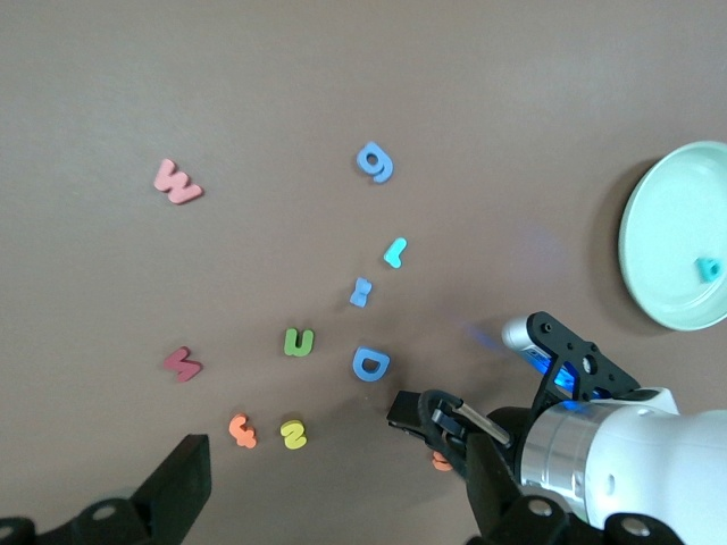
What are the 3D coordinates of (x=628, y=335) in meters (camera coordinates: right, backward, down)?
(0.293, -0.490, 0.065)

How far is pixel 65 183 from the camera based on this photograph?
0.338m

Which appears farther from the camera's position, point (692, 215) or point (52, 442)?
point (692, 215)

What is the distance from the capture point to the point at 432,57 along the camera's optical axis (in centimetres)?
39.6

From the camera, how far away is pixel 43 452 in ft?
1.169

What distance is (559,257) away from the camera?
0.455 m

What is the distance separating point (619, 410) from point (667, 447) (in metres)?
0.036

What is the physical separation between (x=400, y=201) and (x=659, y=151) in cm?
29.8

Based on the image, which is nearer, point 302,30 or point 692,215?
point 302,30

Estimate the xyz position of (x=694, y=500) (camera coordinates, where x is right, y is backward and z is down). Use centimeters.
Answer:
(14.6, -19.5, 10.0)

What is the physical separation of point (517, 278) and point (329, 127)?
0.771 ft

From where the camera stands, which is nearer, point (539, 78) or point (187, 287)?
point (187, 287)

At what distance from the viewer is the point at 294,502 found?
0.415m

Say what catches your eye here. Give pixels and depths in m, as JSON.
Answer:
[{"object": "orange curved letter", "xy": [241, 429], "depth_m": 0.386}]

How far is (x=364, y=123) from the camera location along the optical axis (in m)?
0.388

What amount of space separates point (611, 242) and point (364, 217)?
0.274 m

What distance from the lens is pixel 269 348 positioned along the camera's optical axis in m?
0.392

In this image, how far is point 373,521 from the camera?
438 mm
